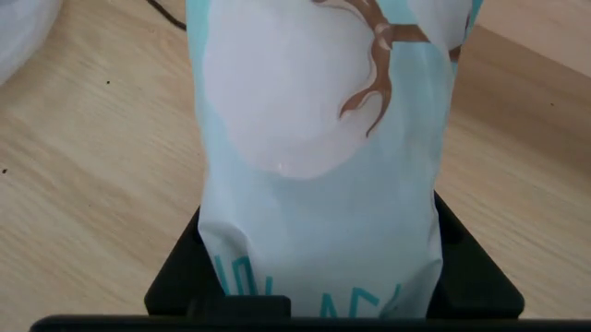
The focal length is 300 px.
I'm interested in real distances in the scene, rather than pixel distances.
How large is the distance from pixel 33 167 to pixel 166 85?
117 mm

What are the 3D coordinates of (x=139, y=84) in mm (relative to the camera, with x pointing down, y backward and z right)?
(-71, -266, -135)

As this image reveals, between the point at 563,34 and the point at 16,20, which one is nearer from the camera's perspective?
the point at 16,20

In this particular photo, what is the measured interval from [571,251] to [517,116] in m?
0.133

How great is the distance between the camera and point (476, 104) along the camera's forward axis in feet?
0.999

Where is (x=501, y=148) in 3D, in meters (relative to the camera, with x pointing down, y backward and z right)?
(-0.016, -0.289, 0.200)

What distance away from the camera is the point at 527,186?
0.275 metres

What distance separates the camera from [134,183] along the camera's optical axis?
227mm

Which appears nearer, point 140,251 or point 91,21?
point 140,251

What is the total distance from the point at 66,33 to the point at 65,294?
0.234 meters

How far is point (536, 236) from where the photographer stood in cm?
25.5

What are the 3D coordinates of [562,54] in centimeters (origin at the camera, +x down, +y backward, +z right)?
(-11.4, -31.2, 28.0)

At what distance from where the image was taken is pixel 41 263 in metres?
0.198

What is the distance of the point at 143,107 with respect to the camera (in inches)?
10.07

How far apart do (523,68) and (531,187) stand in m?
0.141

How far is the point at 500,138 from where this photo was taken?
293 millimetres

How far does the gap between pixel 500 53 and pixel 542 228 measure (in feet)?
0.633

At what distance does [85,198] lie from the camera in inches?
8.60

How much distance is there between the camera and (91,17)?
295mm
